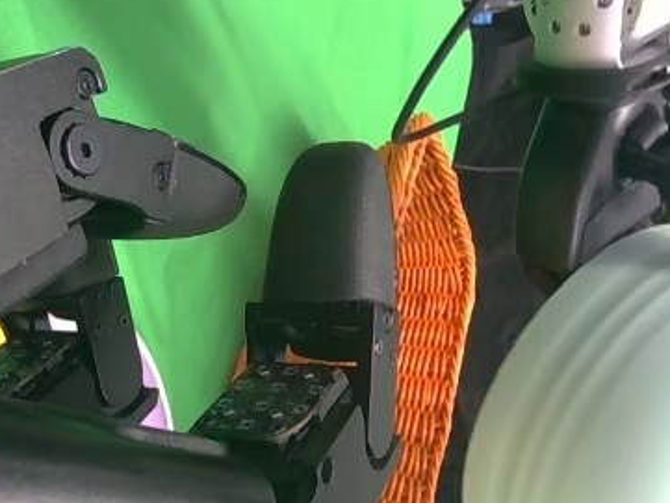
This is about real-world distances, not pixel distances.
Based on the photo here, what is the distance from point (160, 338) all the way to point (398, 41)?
0.401m

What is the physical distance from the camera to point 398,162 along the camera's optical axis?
429 millimetres

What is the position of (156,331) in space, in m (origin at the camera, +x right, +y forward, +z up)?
(-0.085, 0.338, -0.038)

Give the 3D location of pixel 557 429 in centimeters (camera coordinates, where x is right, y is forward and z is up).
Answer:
(9.0, 29.2, -7.2)

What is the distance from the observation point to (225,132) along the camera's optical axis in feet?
1.289

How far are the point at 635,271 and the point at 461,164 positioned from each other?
0.862 metres

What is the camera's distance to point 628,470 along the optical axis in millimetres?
278

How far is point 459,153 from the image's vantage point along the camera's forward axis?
1.166m

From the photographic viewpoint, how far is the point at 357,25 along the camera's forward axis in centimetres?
56.1

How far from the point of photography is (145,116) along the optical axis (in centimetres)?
33.0

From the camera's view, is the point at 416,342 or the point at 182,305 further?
the point at 416,342

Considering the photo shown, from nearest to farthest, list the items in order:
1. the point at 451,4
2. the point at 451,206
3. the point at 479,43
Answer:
the point at 451,206, the point at 451,4, the point at 479,43

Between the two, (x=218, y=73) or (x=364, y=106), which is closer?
(x=218, y=73)

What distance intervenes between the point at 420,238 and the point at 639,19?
28.9 cm

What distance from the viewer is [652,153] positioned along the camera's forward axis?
1.017 ft

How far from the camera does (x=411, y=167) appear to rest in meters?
0.431

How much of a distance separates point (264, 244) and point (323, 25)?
168mm

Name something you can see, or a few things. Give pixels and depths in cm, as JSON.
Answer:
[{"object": "bowl", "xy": [648, 427], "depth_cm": 27.7}]
